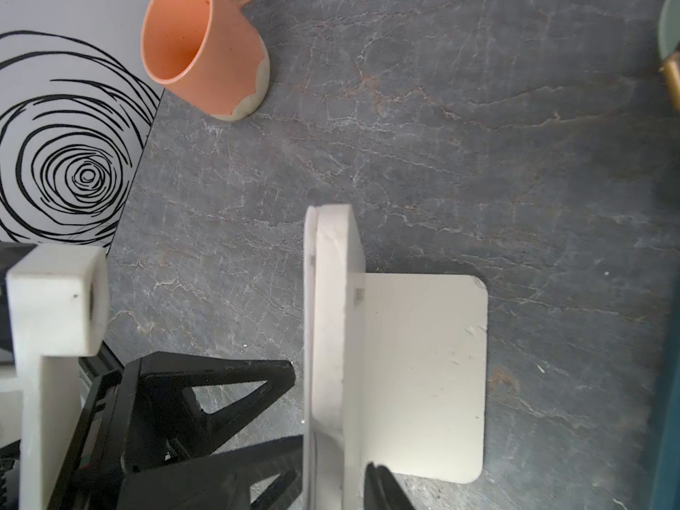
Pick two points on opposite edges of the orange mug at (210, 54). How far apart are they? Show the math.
Real span ≈ 11.5 cm
Edge pixels: (141, 54), (268, 54)
Span in the image = 268 - 141 = 127 px
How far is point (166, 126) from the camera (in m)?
0.429
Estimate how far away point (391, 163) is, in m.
0.292
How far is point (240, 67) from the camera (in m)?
0.311
